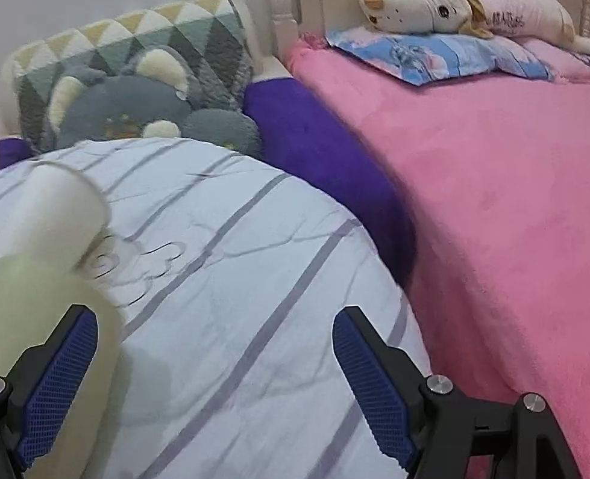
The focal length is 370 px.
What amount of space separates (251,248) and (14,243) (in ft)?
0.479

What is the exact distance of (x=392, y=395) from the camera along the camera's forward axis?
0.081m

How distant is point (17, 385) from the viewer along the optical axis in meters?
0.062

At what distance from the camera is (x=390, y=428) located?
8.0 cm

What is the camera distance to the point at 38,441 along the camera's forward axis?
0.196ft

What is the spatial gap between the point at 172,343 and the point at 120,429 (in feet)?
0.177

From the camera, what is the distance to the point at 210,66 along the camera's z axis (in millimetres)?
855

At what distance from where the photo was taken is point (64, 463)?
0.103m

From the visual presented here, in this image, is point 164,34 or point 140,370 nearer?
point 140,370

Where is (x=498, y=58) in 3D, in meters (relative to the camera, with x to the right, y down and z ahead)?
(0.608, -0.482, 0.849)

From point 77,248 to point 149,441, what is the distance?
133 millimetres

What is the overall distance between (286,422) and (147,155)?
0.911 ft

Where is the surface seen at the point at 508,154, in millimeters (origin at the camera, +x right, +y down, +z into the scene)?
(397, -141, 584)

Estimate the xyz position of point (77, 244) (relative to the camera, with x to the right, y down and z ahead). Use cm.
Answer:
(-13.6, 0.5, 20.6)

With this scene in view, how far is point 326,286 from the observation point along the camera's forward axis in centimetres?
20.9

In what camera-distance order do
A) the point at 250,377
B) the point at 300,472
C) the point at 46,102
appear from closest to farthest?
1. the point at 300,472
2. the point at 250,377
3. the point at 46,102

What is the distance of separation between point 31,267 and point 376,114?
69.9 cm

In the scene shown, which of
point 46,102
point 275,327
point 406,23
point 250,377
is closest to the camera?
point 250,377

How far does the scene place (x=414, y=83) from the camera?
76.1 cm

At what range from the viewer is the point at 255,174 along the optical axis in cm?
29.8

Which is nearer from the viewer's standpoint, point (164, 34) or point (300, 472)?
point (300, 472)

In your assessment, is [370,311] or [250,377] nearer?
[250,377]

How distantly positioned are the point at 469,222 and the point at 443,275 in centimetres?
8.1
